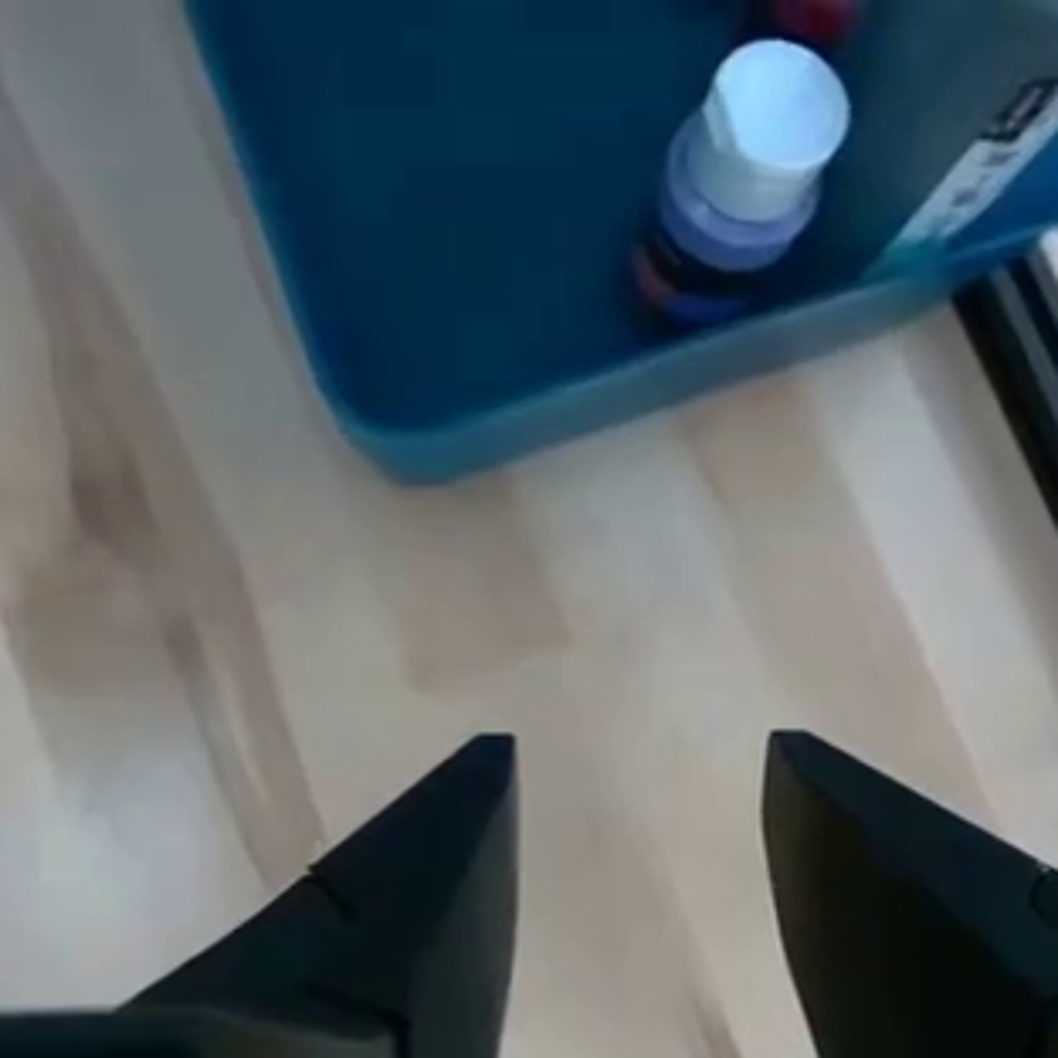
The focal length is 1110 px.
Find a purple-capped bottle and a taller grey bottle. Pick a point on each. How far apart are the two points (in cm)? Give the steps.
Purple-capped bottle: pixel (757, 140), depth: about 20.8 cm
Taller grey bottle: pixel (968, 72), depth: about 20.0 cm
Difference across the image: about 3.8 cm
Depth difference = 20.8 - 20.0 = 0.8 cm
Straight-line distance = sqrt(difference across the image^2 + depth difference^2) = sqrt(3.8^2 + 0.8^2) = 3.9 cm
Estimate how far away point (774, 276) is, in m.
0.255
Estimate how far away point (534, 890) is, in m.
0.275
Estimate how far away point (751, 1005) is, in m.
0.276
